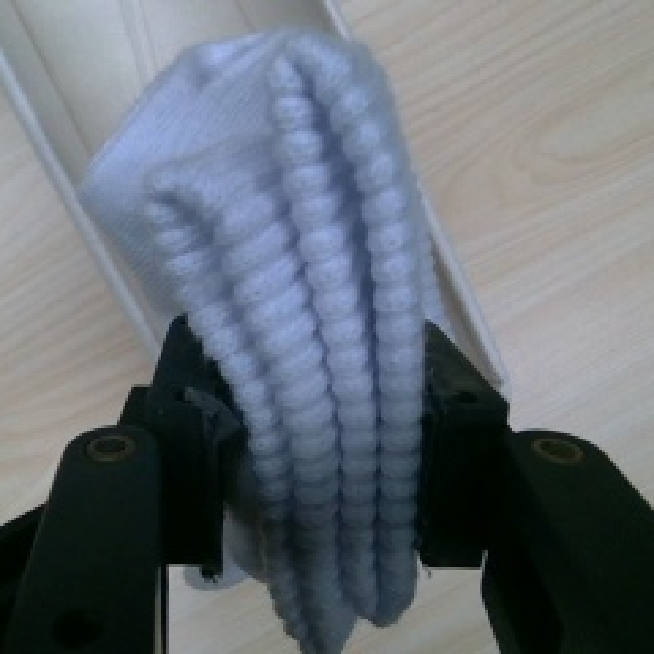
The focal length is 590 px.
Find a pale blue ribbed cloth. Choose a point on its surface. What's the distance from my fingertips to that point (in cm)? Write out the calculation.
Where the fingertips would meet: pixel (298, 366), depth ≈ 11.4 cm
Pale blue ribbed cloth: pixel (249, 194), depth ≈ 8.1 cm
Forward = object depth - fingertip depth = 8.1 - 11.4 = -3.3 cm
Right of the fingertips ≈ -0.9 cm
Down from the fingertips ≈ -2.5 cm
Distance = √(forward² + right² + down²) = √((-3.3)² + (-0.9)² + (-2.5)²) = 4.2 cm
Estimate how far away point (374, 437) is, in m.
0.083
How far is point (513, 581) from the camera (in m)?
0.071
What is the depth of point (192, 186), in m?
0.081
